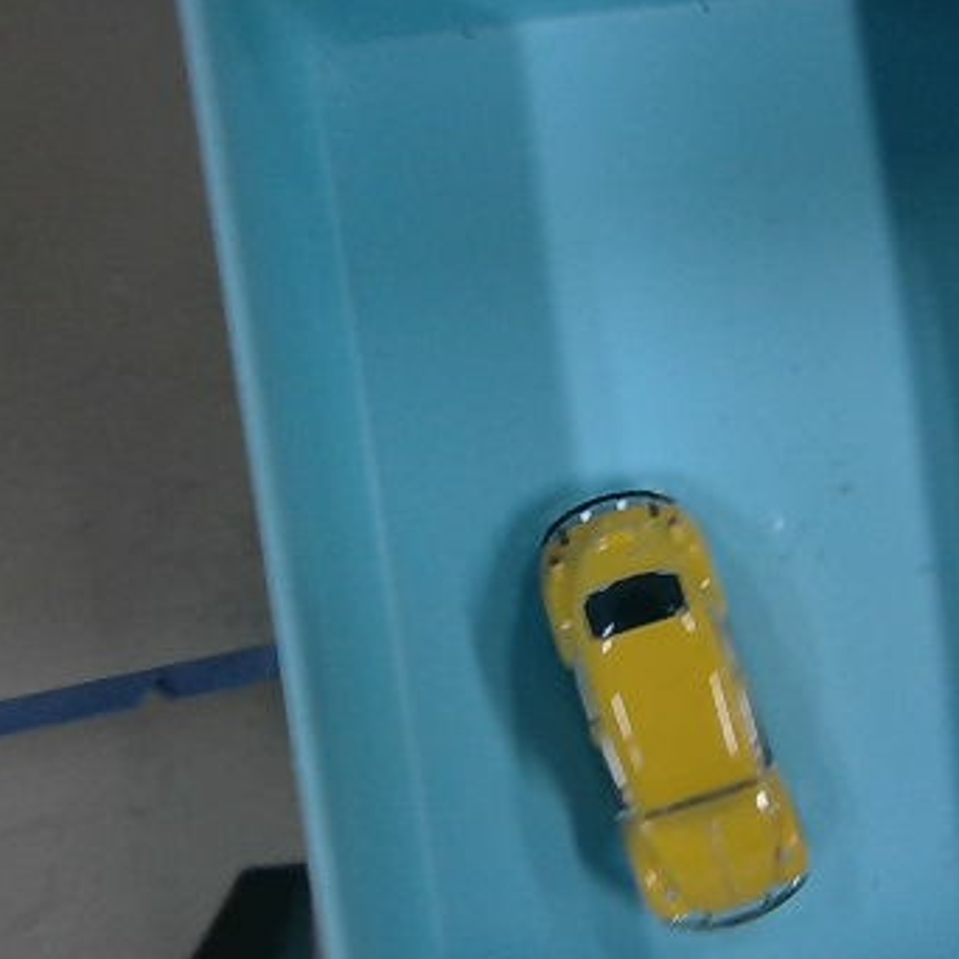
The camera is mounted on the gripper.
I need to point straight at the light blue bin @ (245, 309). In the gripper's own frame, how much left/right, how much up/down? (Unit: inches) 3.4 in to the left / 2.8 in up
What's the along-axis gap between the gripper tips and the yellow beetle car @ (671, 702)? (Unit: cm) 17.4 cm
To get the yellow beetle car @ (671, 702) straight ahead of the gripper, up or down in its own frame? down
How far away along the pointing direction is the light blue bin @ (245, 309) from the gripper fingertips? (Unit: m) 0.116 m
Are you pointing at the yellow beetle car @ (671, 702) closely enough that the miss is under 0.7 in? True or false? false
